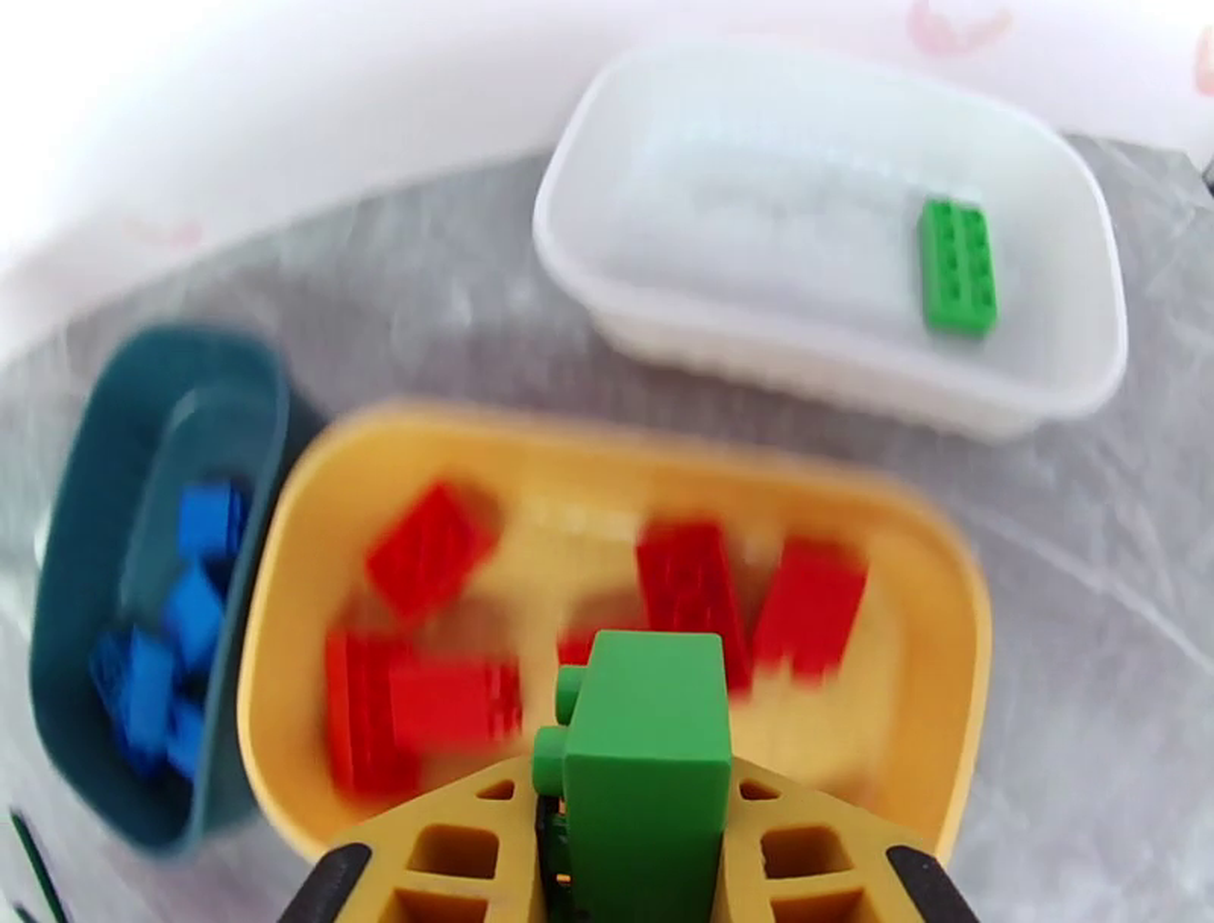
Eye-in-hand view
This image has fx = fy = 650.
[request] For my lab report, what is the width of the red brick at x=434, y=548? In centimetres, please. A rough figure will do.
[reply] Side to side, the width of the red brick at x=434, y=548 is about 4 cm.
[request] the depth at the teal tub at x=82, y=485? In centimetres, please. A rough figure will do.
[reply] The teal tub at x=82, y=485 sits 24 cm from the camera.
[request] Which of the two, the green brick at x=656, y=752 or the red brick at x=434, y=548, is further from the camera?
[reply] Between the green brick at x=656, y=752 and the red brick at x=434, y=548, the greater distance from the camera belongs to the red brick.
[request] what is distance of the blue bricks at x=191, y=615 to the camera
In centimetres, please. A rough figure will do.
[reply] The blue bricks at x=191, y=615 sits 23 cm from the camera.
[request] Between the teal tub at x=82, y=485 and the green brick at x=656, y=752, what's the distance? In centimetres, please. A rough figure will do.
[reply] The vector from the teal tub at x=82, y=485 to the green brick at x=656, y=752 has a length of 34 cm.
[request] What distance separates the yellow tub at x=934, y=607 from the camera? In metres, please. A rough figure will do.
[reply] The camera sees the yellow tub at x=934, y=607 at a depth of 0.19 m.
